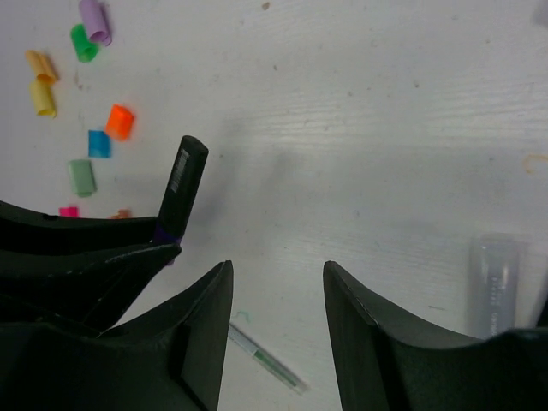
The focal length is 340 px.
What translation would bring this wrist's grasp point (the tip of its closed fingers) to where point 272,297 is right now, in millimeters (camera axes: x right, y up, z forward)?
(-6, -58, 146)

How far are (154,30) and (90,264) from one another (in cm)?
23.5

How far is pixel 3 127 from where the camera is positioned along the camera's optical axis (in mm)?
505

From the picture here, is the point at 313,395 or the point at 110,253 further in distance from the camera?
the point at 313,395

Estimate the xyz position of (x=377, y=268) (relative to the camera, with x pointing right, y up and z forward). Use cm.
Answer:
(7.0, -4.2, 24.3)

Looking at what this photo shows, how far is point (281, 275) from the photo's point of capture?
0.941 ft

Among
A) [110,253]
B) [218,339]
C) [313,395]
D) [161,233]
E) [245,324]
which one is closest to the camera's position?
[218,339]

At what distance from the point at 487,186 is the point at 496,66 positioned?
6.8cm

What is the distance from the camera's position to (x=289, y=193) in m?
0.271

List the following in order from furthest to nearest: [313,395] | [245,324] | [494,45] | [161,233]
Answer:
1. [245,324]
2. [313,395]
3. [161,233]
4. [494,45]

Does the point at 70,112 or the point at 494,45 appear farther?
the point at 70,112

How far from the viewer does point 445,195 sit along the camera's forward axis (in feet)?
0.699

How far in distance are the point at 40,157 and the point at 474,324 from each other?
0.542 meters

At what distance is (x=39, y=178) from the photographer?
472 mm

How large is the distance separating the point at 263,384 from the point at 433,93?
11.17 inches

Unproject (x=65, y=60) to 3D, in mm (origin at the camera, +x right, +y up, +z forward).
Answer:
(-259, 181, 400)

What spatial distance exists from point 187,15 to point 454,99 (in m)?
0.236

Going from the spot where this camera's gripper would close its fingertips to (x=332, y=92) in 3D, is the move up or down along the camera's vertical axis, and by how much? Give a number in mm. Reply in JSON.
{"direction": "up", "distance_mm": 103}

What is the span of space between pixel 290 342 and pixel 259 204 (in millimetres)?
123

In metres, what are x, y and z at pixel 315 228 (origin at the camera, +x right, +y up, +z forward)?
(0.027, -0.014, 0.263)

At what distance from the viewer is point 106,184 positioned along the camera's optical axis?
0.393 metres

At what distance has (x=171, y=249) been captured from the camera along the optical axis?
0.242 m

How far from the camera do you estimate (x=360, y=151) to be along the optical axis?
237 millimetres

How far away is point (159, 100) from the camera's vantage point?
329mm

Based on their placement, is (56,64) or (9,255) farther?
(56,64)

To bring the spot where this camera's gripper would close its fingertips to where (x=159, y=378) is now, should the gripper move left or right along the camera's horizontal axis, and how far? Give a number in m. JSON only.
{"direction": "left", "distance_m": 0.019}

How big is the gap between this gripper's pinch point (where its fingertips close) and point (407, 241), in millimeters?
119
